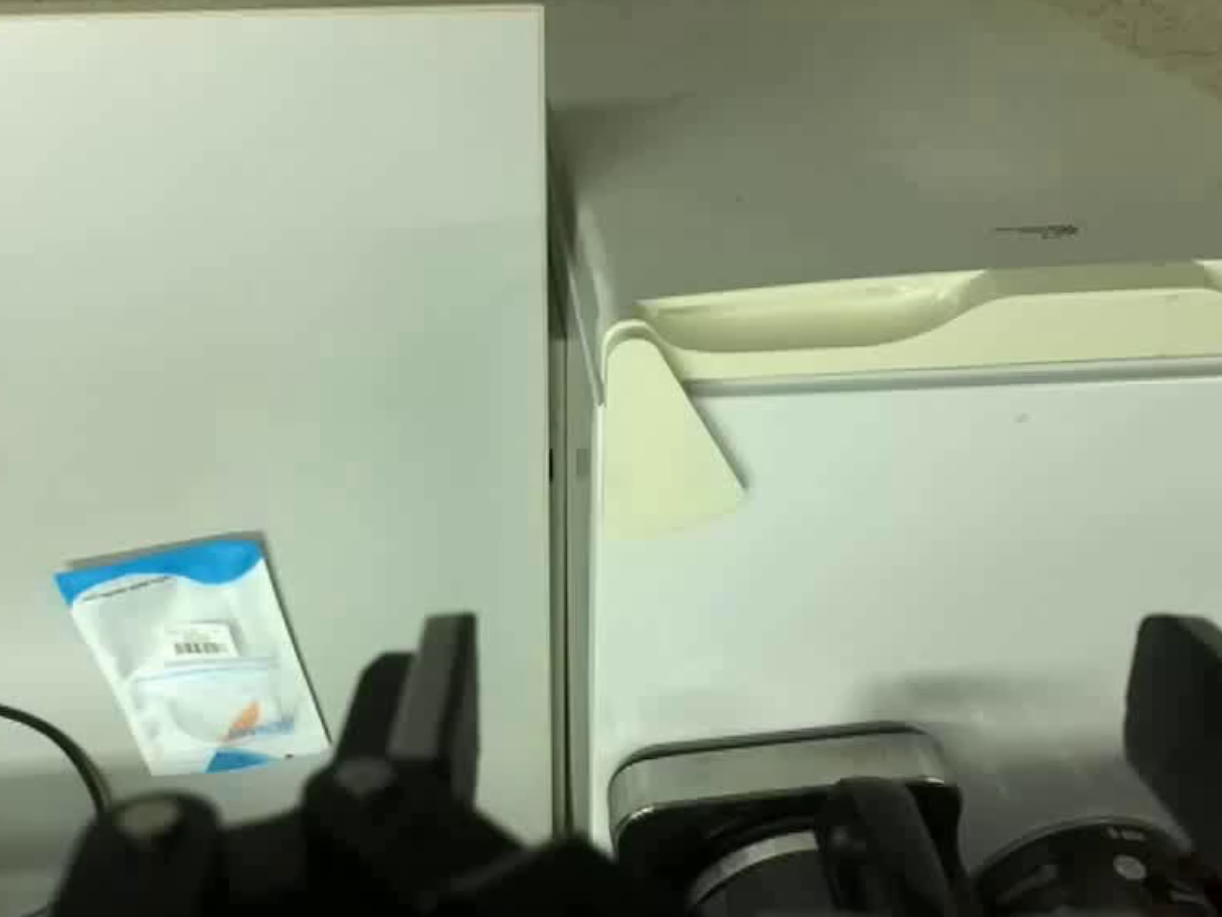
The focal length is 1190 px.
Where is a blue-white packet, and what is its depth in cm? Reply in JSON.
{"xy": [207, 665], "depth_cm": 85.7}
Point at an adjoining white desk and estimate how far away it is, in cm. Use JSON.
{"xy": [190, 269], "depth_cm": 68.6}
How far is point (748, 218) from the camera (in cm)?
67.0
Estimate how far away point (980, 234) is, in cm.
64.4
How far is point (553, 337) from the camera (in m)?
0.74
